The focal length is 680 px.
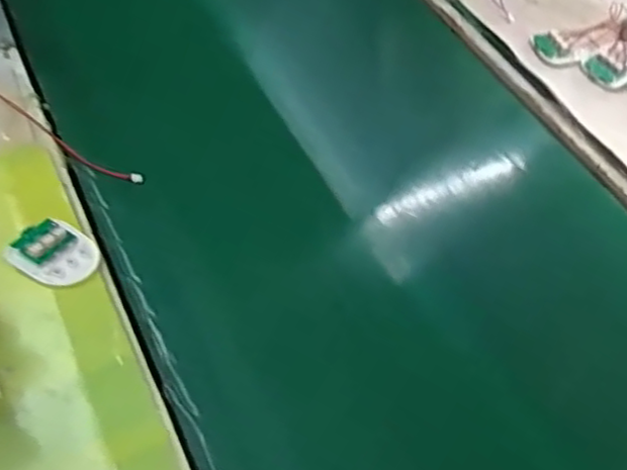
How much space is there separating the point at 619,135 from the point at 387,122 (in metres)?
0.462

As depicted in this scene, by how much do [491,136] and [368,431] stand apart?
50.8 centimetres

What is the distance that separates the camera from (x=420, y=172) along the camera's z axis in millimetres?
1071

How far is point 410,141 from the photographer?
1.037m

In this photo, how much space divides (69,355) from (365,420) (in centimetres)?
37.1

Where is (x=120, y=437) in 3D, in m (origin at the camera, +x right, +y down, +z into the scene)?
(-0.117, 0.123, 0.418)

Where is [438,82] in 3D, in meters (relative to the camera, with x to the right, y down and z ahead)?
(0.178, -0.217, 0.957)

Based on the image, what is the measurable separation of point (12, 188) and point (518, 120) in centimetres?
70.6

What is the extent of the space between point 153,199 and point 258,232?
0.484 ft

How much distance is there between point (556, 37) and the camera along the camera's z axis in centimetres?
67.1

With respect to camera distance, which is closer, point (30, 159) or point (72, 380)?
point (72, 380)

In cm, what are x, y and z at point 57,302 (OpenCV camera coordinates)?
(-17.5, 4.7, 47.7)

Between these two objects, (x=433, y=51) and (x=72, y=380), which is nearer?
(x=72, y=380)

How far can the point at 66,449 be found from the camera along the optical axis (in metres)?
0.416

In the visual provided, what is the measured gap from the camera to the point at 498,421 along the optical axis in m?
0.729

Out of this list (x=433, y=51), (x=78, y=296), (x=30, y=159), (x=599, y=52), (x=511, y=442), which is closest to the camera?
(x=78, y=296)

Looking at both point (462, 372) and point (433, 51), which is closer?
point (462, 372)

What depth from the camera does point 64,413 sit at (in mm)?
427

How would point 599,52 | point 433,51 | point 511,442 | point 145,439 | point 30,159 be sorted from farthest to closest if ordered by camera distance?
1. point 433,51
2. point 511,442
3. point 599,52
4. point 30,159
5. point 145,439

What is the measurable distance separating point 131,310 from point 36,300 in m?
0.062

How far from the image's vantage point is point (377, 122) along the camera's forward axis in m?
1.019

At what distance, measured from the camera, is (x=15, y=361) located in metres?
0.445

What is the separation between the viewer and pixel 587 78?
0.646 meters
